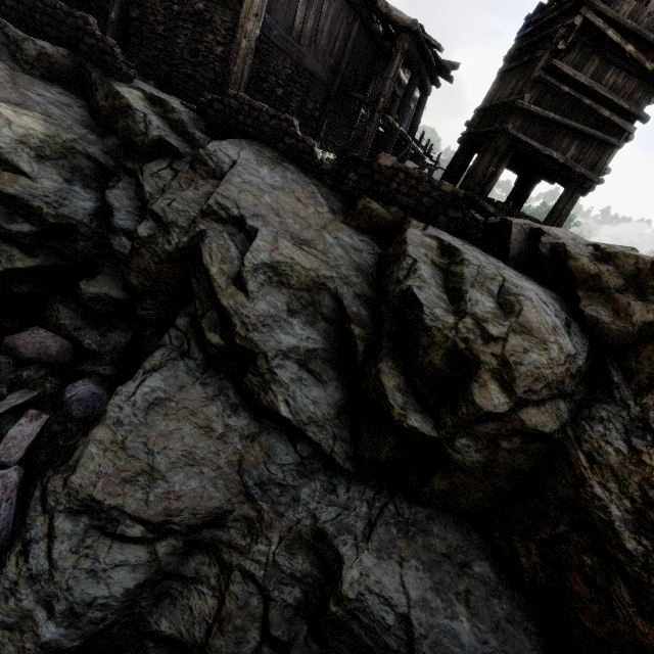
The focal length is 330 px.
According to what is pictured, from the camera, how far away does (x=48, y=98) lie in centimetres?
641

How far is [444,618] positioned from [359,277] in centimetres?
483

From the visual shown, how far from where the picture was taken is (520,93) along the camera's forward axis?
987 centimetres

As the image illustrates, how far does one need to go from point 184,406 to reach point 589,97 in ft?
44.7

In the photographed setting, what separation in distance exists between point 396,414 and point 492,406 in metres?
1.10

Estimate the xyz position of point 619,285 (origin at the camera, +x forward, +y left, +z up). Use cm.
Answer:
(454, -406, 57)

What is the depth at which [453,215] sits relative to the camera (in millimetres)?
6348

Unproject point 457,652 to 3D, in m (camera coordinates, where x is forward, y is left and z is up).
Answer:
(3.80, -1.51, -3.78)

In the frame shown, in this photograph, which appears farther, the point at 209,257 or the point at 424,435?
the point at 209,257

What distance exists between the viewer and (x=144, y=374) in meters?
4.94

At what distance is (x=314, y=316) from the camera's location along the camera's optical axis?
5543mm

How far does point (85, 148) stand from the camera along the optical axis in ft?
21.7

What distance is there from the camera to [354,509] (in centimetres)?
446

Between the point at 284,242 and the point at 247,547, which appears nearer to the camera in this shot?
the point at 247,547

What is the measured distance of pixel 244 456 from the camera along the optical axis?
463 cm

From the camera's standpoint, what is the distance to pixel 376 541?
415 cm

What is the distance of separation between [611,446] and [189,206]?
7.16 m

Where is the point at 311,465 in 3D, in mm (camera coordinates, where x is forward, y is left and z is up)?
(4844, 235, -2051)

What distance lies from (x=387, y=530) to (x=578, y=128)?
1239 centimetres

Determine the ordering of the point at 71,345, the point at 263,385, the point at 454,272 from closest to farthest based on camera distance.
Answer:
1. the point at 454,272
2. the point at 263,385
3. the point at 71,345

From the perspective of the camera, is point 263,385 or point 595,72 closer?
point 263,385

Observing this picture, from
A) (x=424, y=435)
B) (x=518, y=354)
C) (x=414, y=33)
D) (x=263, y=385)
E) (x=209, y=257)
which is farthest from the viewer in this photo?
(x=414, y=33)

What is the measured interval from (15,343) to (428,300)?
6.66 m
